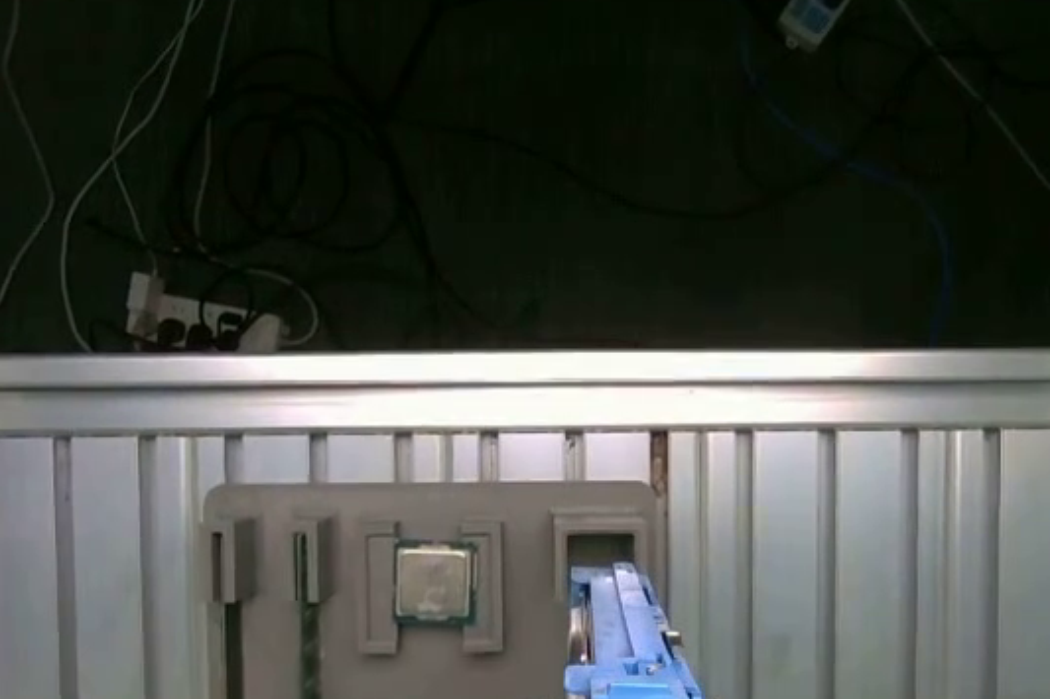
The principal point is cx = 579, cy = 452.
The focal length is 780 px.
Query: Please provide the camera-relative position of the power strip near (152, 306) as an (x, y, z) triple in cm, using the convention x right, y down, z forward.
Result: (-63.3, -21.8, 114.8)
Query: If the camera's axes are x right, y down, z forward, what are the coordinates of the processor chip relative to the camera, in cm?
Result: (-6.5, 5.3, 34.4)
